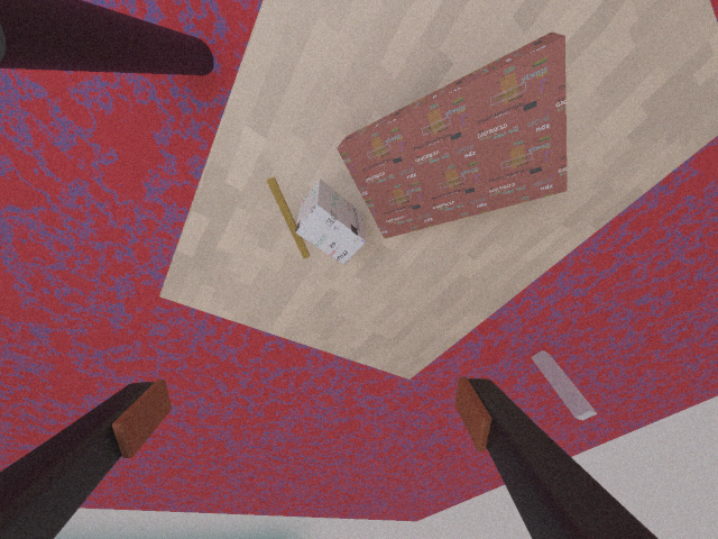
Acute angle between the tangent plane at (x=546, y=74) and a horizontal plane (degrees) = 21
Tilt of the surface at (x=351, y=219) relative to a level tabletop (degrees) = 90
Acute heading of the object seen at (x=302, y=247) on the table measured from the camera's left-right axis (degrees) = 75
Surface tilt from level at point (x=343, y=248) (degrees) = 0
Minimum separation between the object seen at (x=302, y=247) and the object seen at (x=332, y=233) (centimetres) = 2.5
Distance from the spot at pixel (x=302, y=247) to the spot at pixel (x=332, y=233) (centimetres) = 14.3
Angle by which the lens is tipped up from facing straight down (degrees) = 36
